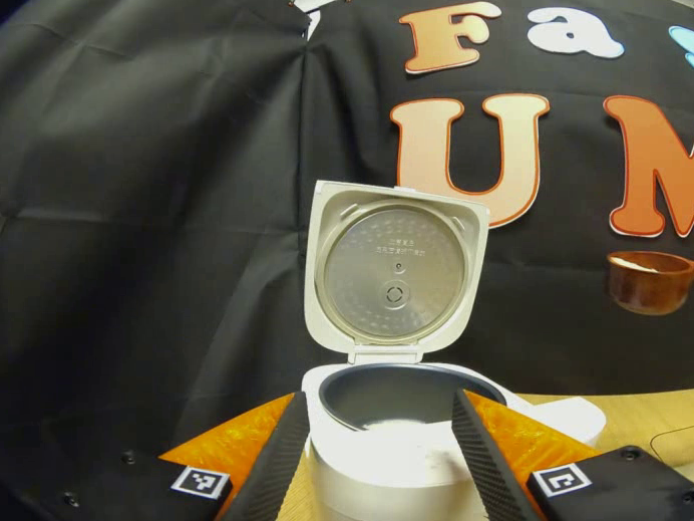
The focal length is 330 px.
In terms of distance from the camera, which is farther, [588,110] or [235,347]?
[235,347]

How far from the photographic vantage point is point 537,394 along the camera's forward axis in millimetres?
538

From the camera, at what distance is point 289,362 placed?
708mm

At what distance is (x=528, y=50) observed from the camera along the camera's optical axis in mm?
465

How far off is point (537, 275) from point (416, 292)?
261mm

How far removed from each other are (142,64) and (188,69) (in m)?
0.11

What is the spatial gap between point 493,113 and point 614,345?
570 millimetres

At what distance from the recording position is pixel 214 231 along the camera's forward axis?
0.61m

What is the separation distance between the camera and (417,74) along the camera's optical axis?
0.62 m

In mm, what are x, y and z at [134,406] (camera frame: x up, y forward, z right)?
(-310, 454, -413)

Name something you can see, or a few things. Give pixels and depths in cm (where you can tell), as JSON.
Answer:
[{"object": "worktop", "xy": [639, 408]}, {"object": "inner pot", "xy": [397, 396], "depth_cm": 39.9}, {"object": "wooden spoon", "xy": [649, 280]}, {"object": "rice cooker", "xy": [401, 472], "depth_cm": 12.9}]

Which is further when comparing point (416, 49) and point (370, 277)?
point (416, 49)

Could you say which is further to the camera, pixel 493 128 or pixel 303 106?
pixel 303 106

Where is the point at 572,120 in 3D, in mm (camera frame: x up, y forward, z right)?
(296, 432, 409)

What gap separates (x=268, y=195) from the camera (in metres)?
0.72

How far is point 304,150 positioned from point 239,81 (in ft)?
0.89

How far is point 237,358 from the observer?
621 mm

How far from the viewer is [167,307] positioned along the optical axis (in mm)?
530
